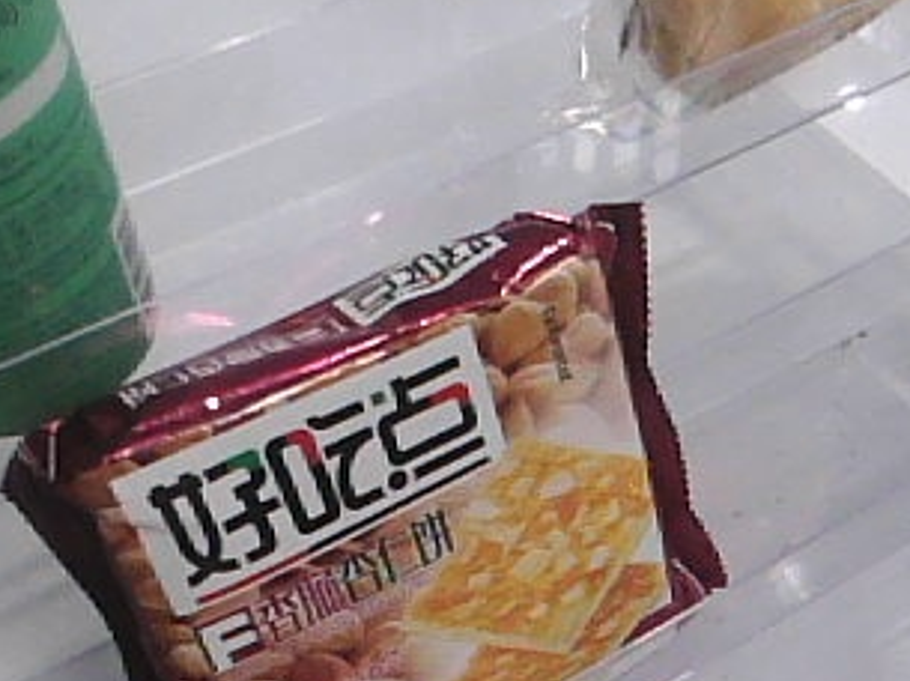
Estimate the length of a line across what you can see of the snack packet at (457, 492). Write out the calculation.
Real size ≈ 13.6 cm
Edges: (120, 644), (662, 401)
Size in pixels = sqrt((662 - 120)^2 + (644 - 401)^2) = 594 px
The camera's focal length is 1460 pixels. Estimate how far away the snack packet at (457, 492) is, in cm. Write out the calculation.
Depth = focal length * real size / size in pixels = 1460 * 13.6 / 594 = 33.4 cm
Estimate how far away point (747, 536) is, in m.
0.43
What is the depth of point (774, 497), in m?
0.44
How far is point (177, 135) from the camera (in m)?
0.54
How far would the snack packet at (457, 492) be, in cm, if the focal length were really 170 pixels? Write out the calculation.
Depth = focal length * real size / size in pixels = 170 * 13.6 / 594 = 3.9 cm
